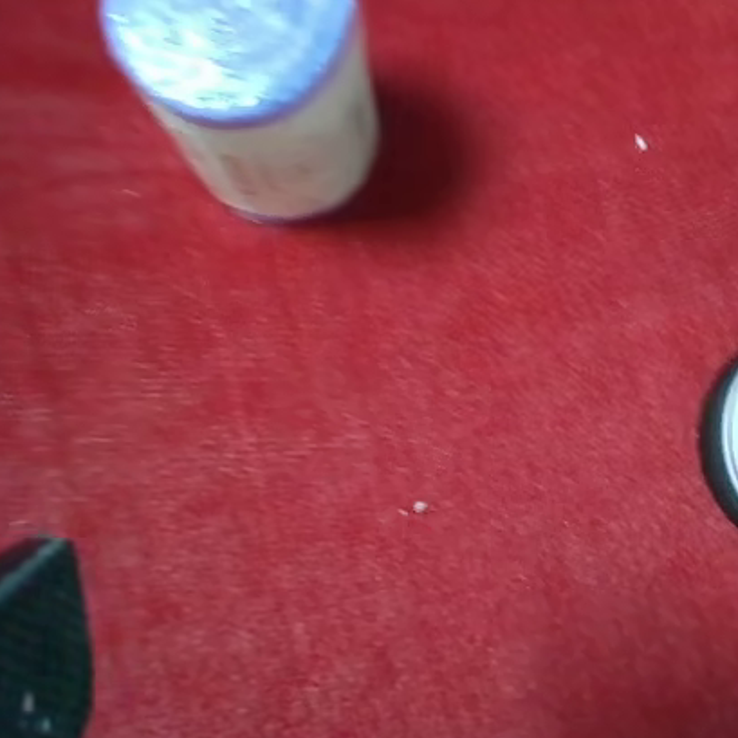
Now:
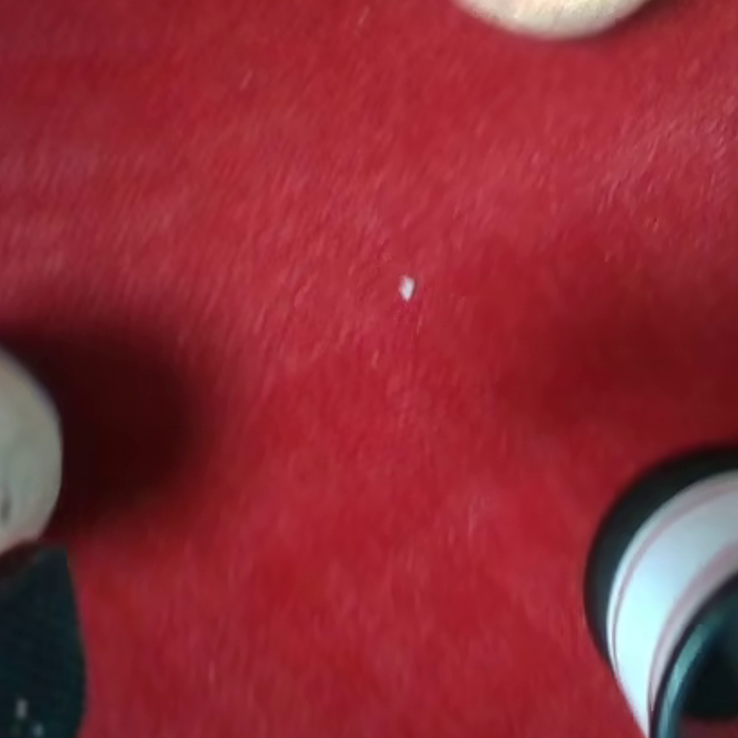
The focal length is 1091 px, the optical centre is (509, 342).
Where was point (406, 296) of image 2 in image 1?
[638, 151]
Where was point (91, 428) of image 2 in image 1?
[387, 164]
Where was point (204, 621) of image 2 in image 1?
[412, 334]
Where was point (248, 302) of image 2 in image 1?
[526, 116]
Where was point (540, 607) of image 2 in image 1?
[665, 420]
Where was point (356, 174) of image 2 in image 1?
[631, 57]
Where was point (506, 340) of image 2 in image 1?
[700, 207]
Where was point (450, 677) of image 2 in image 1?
[578, 450]
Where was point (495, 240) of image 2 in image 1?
[713, 134]
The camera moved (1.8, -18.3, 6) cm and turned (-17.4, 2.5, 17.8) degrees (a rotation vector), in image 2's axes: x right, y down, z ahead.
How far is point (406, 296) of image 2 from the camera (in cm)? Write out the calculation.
Match in image 1: (638, 151)
Lens distortion: small
Corrected for the turn = (638, 151) rotated by (17.4, -2.5, -17.8) degrees = (475, -243)
Disparity in y = -243 − 296 = -539 px
Pixels from centre = -243 − 342 = -585 px
Depth = (focal length × move down − pixels from centre × move ahead) / disparity = (1091 × (-18.3) − (-585) × 6) / (-539) = (-19965.3 − (-3510)) / (-539) = -16455.3 / (-539) = 30.5 cm
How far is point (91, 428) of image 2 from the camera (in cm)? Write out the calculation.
Match in image 1: (387, 164)
Lens distortion: small
Corrected for the turn = (387, 164) rotated by (17.4, -2.5, -17.8) degrees = (216, -141)
Disparity in y = -141 − 428 = -569 px
Pixels from centre = -141 − 342 = -483 px
Depth = (focal length × move down − pixels from centre × move ahead) / disparity = (1091 × (-18.3) − (-483) × 6) / (-569) = (-19965.3 − (-2898)) / (-569) = -17067.3 / (-569) = 30.0 cm
